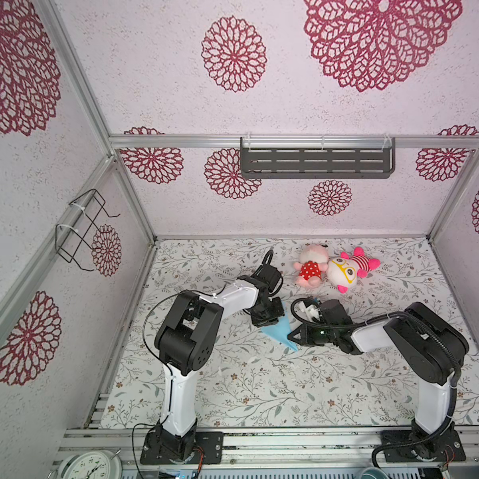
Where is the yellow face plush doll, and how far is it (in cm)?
(343, 270), 102.5 cm
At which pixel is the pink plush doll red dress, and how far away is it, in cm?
(313, 258), 108.2 cm
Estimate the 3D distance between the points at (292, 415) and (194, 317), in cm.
42.6
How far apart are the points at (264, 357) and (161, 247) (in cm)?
63.7
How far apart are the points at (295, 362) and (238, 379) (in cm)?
17.7
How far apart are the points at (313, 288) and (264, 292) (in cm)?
35.6
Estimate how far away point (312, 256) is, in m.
1.084
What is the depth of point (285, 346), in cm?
93.2
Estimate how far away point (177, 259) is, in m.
1.173
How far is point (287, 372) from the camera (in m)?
0.882
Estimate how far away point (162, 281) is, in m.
1.099
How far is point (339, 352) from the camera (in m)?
0.924
